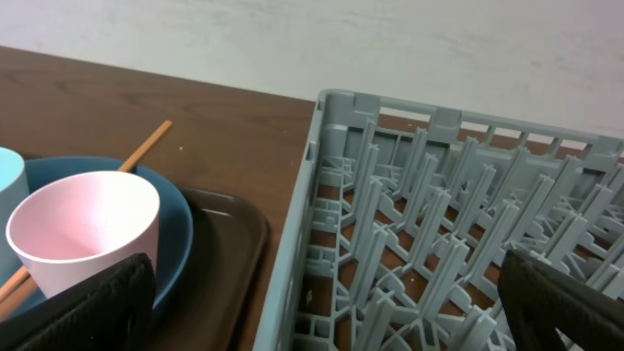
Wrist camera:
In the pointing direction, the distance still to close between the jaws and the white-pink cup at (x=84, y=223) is 12.3cm.
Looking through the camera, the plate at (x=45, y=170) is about 29.1cm away.
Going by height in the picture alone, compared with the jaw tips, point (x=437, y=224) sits higher.
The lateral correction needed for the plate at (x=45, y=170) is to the left.
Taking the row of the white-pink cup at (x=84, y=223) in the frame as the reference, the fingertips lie below it.
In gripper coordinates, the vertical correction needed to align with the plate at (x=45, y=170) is 6.3cm down.
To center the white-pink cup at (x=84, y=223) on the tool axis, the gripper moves 15.8cm left and 7.1cm down.
